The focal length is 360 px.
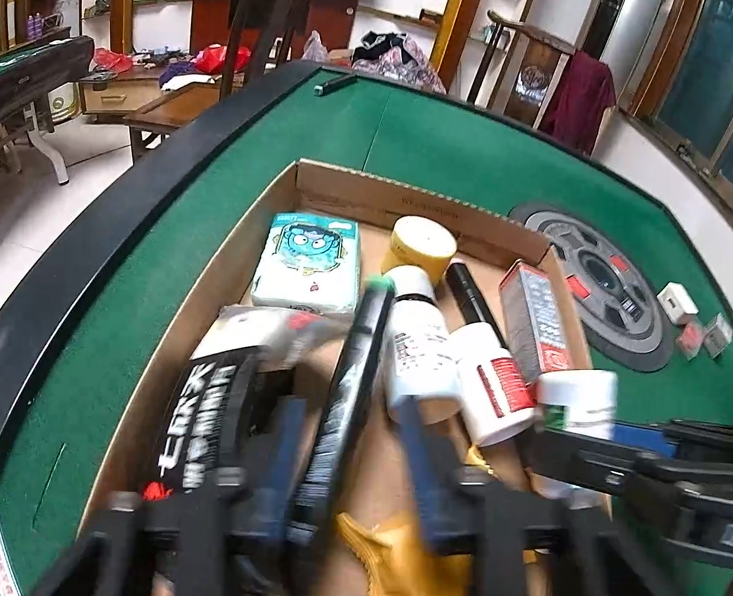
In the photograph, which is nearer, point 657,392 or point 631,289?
point 657,392

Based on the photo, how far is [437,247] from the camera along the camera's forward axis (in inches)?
8.27

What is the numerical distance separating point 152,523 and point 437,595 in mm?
93

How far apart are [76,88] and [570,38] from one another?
125.80 inches

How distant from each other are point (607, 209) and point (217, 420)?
574mm

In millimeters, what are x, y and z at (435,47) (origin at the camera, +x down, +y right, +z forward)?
(-1460, 414, 1729)

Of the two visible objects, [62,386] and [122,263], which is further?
[122,263]

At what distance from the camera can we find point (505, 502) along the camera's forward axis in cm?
6.7

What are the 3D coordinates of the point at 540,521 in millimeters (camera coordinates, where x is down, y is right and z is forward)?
(48, 39, 62)

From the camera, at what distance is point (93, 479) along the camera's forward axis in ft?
0.37

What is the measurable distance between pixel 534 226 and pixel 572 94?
3.421 ft

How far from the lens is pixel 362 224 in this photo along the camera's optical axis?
0.26 meters

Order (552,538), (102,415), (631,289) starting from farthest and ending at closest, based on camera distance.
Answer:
(631,289) → (102,415) → (552,538)

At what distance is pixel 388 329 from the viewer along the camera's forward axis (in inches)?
6.59

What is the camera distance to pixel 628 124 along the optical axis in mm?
1496

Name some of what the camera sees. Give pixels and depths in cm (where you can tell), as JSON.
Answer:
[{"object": "marker", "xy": [347, 404], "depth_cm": 12.3}, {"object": "shallow brown cardboard box", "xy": [406, 197], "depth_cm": 24.8}, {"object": "green felt-topped table", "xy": [441, 144], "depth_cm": 42.8}, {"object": "small white cube", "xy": [676, 302]}]

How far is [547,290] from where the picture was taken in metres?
0.22

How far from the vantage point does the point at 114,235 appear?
0.20 metres
